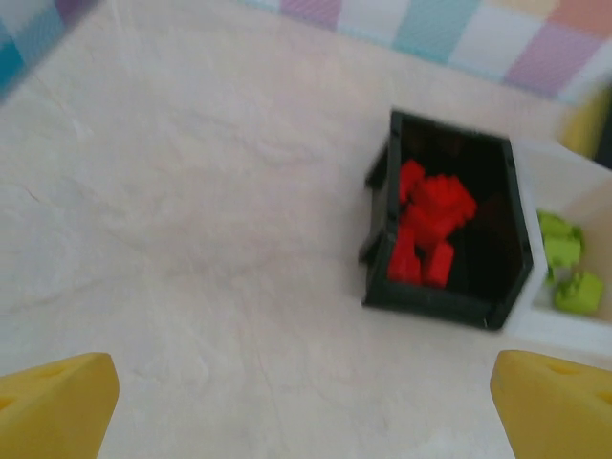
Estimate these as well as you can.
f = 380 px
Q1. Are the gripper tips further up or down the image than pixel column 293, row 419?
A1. Up

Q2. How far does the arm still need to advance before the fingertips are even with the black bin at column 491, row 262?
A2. 21.5 cm

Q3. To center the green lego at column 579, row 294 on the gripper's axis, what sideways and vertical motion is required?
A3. Right by 25.3 cm, down by 12.7 cm

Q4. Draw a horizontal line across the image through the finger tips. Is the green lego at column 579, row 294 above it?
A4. Yes

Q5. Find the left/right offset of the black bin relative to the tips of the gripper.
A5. Right by 16.8 cm

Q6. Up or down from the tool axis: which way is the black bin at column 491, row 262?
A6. Down

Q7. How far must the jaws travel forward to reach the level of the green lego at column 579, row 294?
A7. 20.9 cm

